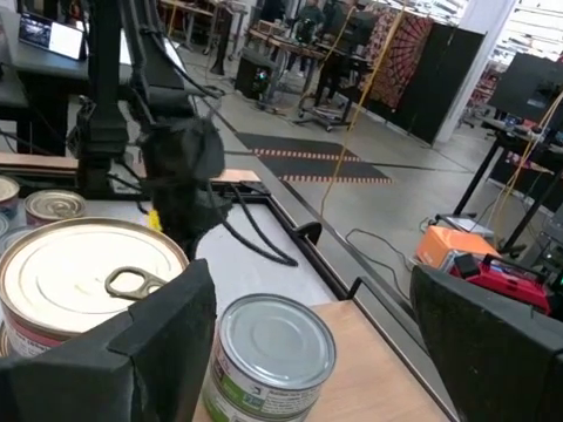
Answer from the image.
real distance the point at (438, 210) to the point at (515, 265): 1.63 m
further back: the point at (438, 210) or the point at (26, 120): the point at (438, 210)
farther one between the point at (59, 174) and the point at (411, 22): the point at (411, 22)
nearer the camera, the point at (483, 264) or the point at (462, 86): the point at (483, 264)
true distance the point at (59, 174) to the point at (462, 86): 6.13 m
the point at (515, 265) depth: 2.23 m
